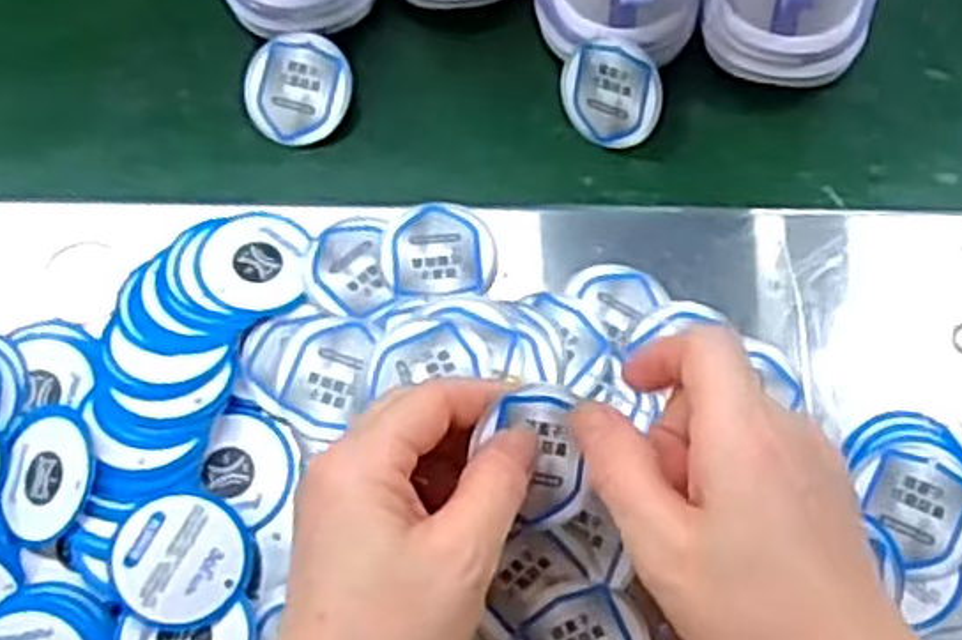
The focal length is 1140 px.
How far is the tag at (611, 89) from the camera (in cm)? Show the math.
Opposite edges: (611, 41), (611, 151)
True span ≈ 4.9 cm
Span in the image = 151 - 41 = 110 px
Distance = focal length * true span / span in the image = 1140 * 4.9 / 110 = 50.8 cm
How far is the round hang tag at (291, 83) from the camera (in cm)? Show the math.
Opposite edges: (298, 32), (298, 148)
True span ≈ 5.2 cm
Span in the image = 148 - 32 = 116 px
Distance = focal length * true span / span in the image = 1140 * 5.2 / 116 = 51.1 cm
